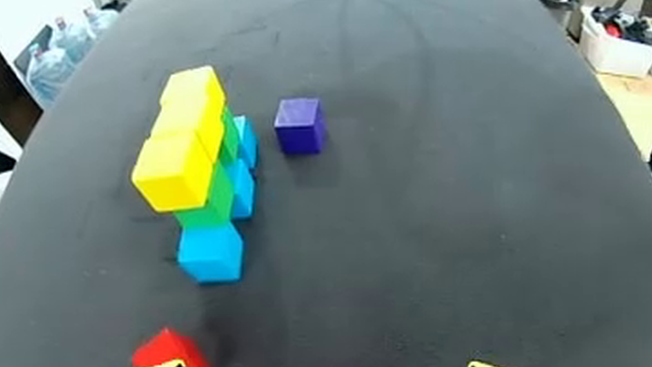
What's the depth of the purple cube in this frame? Tell me briefly. Maybe 26.6 cm.
What does the purple cube measure across? Tell me briefly. 3.6 cm wide.
